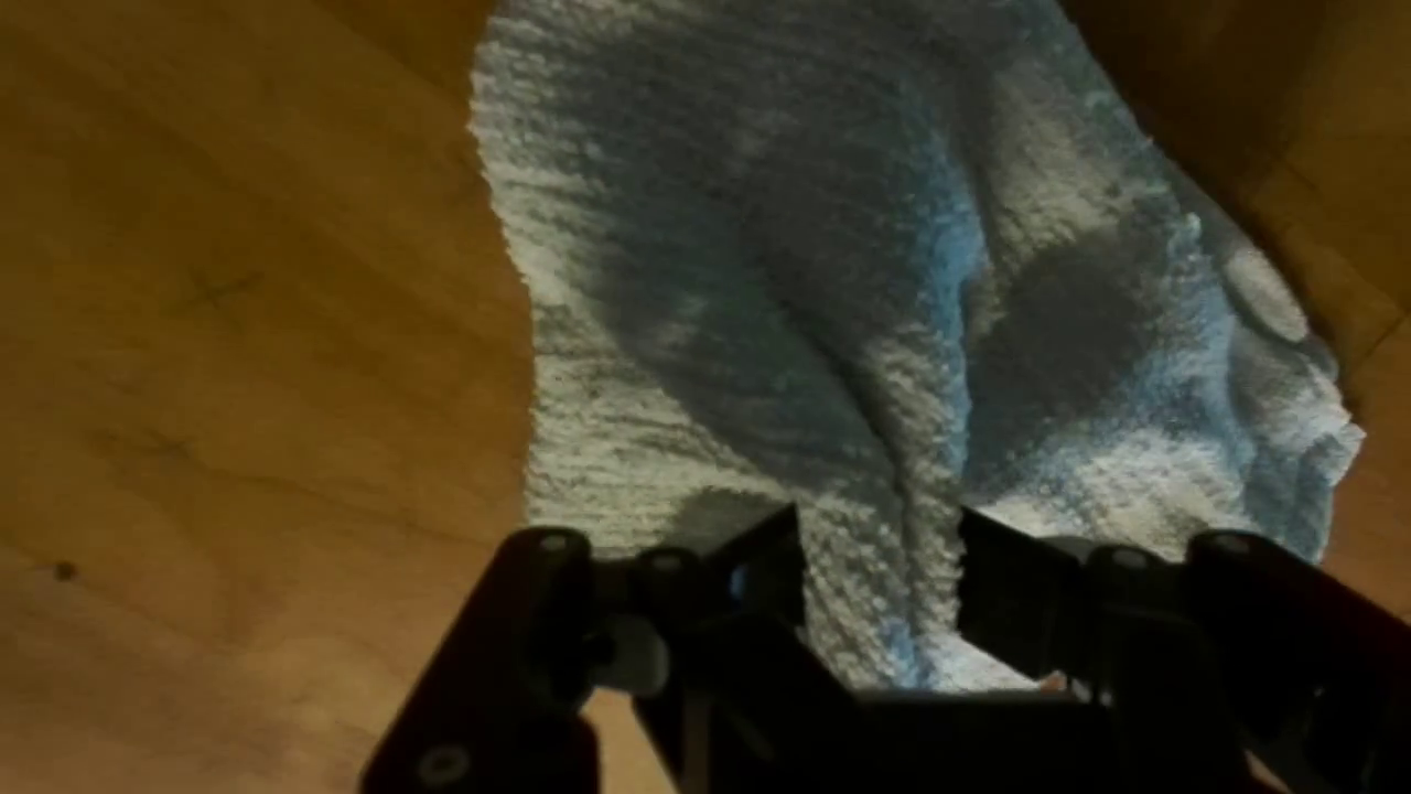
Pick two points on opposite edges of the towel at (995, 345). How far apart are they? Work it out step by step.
Physical span: about 17.3 cm
Endpoints: (535, 345), (1323, 345)
Apparent span = 1323 - 535 = 788 px
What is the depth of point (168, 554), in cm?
20.1
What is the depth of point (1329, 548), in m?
0.201
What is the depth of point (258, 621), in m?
0.208
